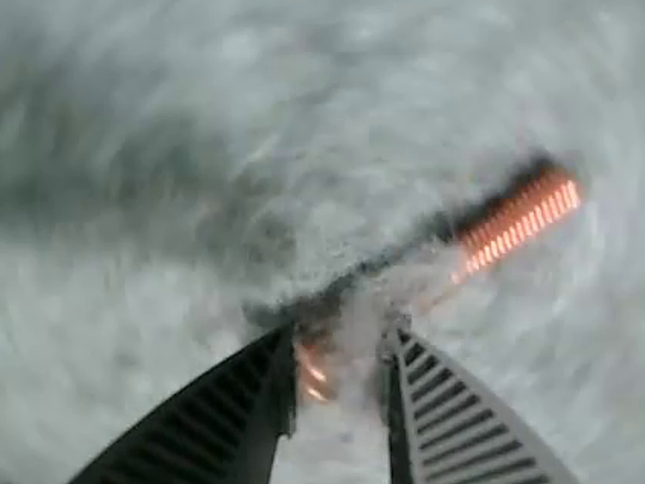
Tell me the distance from the viewpoint to the point at <69, 226>. (Unit: cm) Round it. Leave out the unit.
Answer: 14
In this photo, does the point at <200, 32> lie less than 20 centimeters from the point the shot was taken from?
Answer: Yes.
Based on this photo, what's the distance between the point at <116, 306> and the point at <2, 321> in cm? Round it. Leave out the unit.
Answer: 3
Which is closer to the camera if you compare the point at <221, 52> and the point at <116, 306>?
Answer: point at <221, 52>
What is the distance between the point at <69, 226> and the point at <200, 32>, measured point to point in cm? Round it. Leave out the unit.
Answer: 5
What's the camera depth reading for the point at <577, 325> in cm? Round it. Leave out the unit.
Answer: 16
camera to the point at <75, 290> distance pls
(Unit: cm) Round it. Leave out the unit.
Answer: 15
Depth of the point at <2, 321> from the viewer in cm? Round it. Leave out the unit.
Answer: 15
